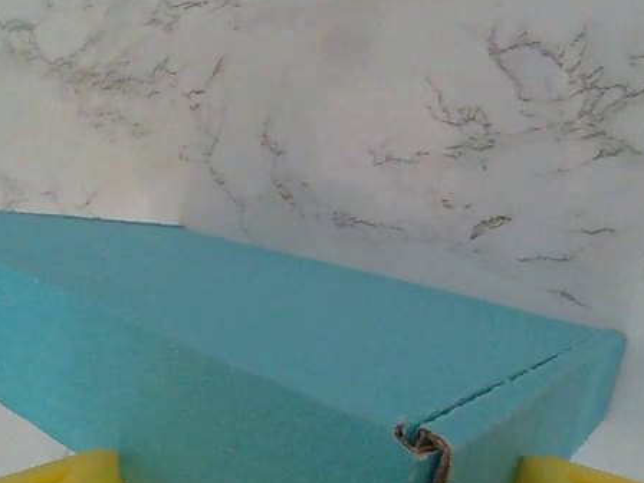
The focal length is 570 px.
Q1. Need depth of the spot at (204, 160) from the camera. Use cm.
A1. 26.9

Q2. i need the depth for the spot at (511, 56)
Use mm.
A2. 184

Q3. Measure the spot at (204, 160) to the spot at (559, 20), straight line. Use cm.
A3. 16.1

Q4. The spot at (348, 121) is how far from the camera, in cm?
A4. 22.1

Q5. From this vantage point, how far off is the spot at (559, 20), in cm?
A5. 17.5

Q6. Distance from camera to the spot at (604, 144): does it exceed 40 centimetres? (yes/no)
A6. no

